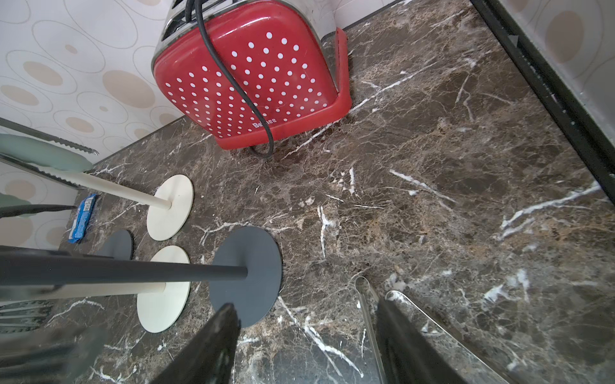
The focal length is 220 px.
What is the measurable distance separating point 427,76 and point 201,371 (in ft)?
1.295

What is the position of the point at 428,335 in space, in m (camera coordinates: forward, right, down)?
(0.226, 0.128, 0.143)

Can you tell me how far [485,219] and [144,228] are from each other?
2.047 feet

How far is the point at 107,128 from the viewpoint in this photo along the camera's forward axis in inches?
25.01

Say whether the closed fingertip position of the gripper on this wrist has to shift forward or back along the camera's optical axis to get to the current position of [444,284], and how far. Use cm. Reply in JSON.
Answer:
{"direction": "forward", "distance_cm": 13.9}

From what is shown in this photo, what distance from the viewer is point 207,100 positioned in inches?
12.58

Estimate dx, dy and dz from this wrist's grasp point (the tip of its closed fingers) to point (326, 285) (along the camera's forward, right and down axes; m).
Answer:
(0.190, 0.026, 0.067)

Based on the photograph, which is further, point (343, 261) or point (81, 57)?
point (81, 57)

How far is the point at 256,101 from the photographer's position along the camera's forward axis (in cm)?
31.5

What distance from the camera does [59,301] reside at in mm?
537

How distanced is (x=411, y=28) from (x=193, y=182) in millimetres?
499

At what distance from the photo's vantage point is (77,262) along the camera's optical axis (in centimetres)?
16.3

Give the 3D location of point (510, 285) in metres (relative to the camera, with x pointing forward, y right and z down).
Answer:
(0.213, 0.202, 0.088)

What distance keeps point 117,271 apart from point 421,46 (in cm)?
47.3

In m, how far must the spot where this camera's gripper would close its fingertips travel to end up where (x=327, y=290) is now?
0.202

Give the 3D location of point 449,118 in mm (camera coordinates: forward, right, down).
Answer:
(289, 193, -91)

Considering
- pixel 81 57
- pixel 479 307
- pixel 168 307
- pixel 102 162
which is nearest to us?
pixel 479 307

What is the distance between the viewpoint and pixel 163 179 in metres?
0.522

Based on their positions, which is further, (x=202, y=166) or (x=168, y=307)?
(x=202, y=166)

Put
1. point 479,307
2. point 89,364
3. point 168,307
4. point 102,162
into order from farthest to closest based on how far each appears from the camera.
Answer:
point 102,162 > point 89,364 > point 168,307 > point 479,307

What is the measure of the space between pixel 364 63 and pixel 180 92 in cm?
30.3

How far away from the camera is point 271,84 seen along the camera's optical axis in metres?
0.289

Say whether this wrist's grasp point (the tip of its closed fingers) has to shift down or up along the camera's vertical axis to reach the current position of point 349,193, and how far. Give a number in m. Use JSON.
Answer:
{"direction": "up", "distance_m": 0.047}

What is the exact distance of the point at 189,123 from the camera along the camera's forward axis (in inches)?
21.82

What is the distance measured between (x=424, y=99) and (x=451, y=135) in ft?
0.223

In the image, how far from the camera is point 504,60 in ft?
0.928
